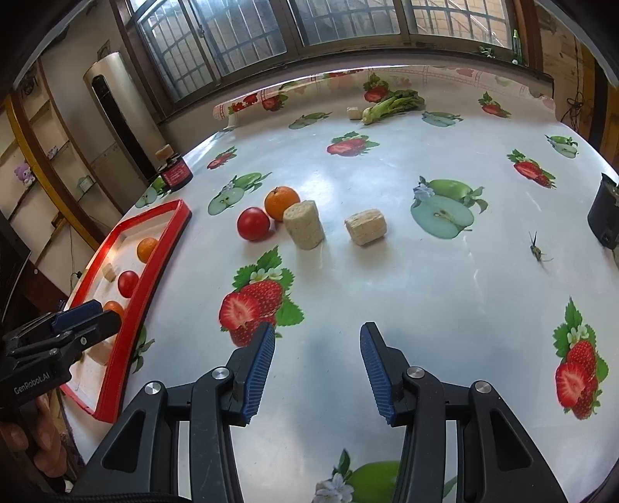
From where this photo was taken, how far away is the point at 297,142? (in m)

0.361 m.

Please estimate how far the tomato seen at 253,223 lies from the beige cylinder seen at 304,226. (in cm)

5.7 cm.

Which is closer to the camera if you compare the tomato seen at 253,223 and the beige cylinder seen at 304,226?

The beige cylinder.

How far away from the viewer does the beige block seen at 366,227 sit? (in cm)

17.5 cm.

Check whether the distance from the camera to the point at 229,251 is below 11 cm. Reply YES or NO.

NO.

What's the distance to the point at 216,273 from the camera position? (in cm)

21.7 cm.

